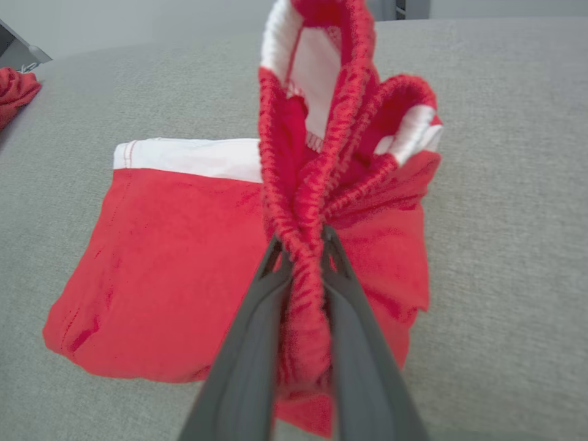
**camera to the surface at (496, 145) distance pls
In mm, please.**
168

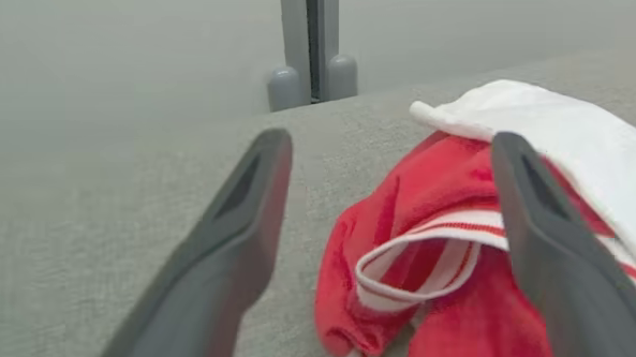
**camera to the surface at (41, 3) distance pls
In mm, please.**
511

